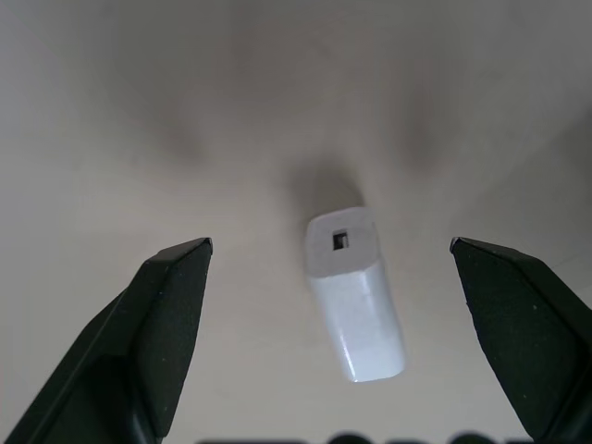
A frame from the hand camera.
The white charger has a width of 2 cm.
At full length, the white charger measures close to 6 cm.
